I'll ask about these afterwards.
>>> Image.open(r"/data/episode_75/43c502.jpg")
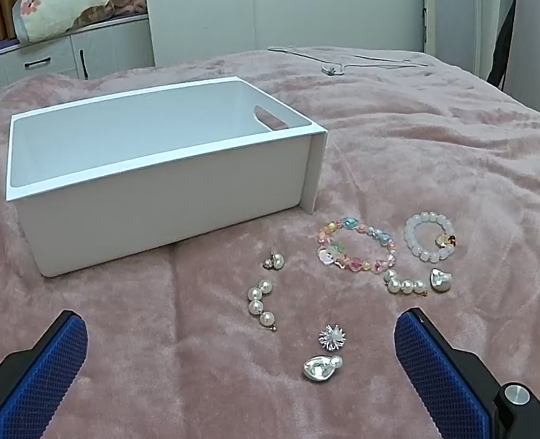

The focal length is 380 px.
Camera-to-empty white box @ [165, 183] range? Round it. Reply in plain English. Measured from the camera, the empty white box @ [165, 183] is 12 in away.
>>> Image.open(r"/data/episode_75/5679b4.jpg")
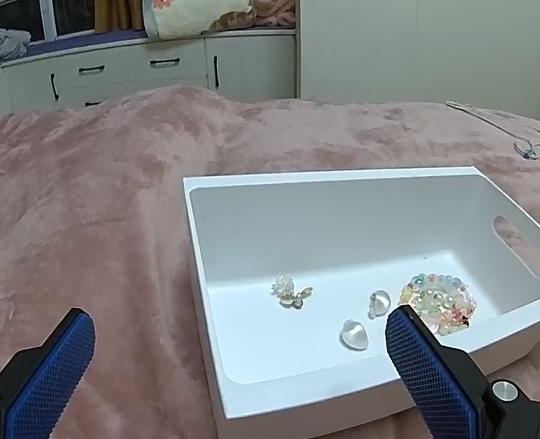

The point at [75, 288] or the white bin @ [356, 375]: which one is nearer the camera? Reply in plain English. Looking at the point at [75, 288] and the white bin @ [356, 375], the camera sits closer to the white bin @ [356, 375].
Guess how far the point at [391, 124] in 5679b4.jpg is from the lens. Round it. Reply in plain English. The depth of the point at [391, 124] in 5679b4.jpg is 25 in.
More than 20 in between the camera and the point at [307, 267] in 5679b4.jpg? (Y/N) N
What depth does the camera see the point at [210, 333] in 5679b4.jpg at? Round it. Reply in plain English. The depth of the point at [210, 333] in 5679b4.jpg is 7 in.
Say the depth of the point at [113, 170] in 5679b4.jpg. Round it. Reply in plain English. Seen from the camera, the point at [113, 170] in 5679b4.jpg lies at a depth of 16 in.
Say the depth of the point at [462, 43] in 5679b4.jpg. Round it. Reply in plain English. Measured from the camera, the point at [462, 43] in 5679b4.jpg is 44 in away.
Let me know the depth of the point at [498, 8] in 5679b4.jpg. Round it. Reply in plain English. The point at [498, 8] in 5679b4.jpg has a depth from the camera of 41 in.
